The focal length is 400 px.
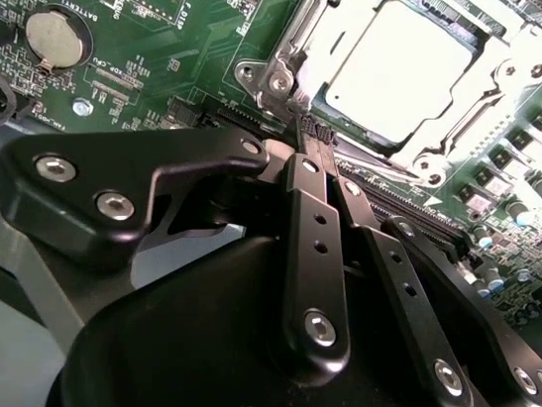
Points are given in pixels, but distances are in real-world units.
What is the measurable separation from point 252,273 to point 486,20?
121 mm

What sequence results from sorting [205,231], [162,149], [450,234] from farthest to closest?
[450,234], [205,231], [162,149]

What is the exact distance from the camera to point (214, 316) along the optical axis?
7.0 cm

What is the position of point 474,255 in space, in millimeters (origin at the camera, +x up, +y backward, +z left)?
(-24, -181, -94)

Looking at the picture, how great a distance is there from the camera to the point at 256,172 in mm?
114

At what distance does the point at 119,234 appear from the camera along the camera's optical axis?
0.070m

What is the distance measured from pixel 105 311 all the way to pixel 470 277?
17.1 centimetres

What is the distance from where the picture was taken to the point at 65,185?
0.072 m

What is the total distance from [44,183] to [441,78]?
0.131 meters

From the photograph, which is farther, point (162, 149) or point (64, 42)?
point (64, 42)

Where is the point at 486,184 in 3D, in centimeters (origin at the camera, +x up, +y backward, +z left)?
(0.8, -16.7, -9.2)

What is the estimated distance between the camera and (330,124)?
0.158 meters

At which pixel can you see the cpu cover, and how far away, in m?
(298, 37), 0.135 m

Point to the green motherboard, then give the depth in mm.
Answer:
(161, 22), 140 mm

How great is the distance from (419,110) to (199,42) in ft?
0.283

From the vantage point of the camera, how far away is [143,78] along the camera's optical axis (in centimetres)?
15.3

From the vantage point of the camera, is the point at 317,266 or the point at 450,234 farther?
the point at 450,234

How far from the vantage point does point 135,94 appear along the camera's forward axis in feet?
0.516

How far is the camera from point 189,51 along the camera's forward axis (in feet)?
0.480
